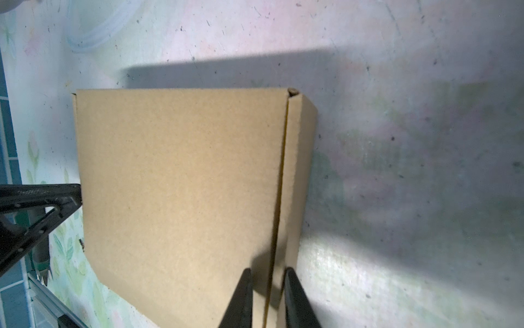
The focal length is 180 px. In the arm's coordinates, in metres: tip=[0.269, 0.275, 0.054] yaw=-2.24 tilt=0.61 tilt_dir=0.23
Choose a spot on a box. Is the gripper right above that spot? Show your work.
Box: pixel (184, 185)
Spot straight below the gripper: (264, 277)
Error right in the image: about -0.052 m
Error up in the image: about 0.040 m
Image right, in the arm's axes = (cos(yaw), sin(yaw)) = (cos(-2.24), sin(-2.24)) = (-0.620, -0.784)
Image up, in the arm's axes = (-sin(yaw), cos(yaw)) = (0.784, -0.620)
Move = error right * image right + error up * image up = -0.052 * (-0.620, -0.784) + 0.040 * (0.784, -0.620) = (0.064, 0.016) m
Target = tip + move = (0.269, 0.275) + (0.064, 0.016) = (0.333, 0.291) m
Distance to move = sqrt(0.064^2 + 0.016^2) = 0.066 m
Lined up (within 0.02 m)? 0.066 >= 0.02, so no
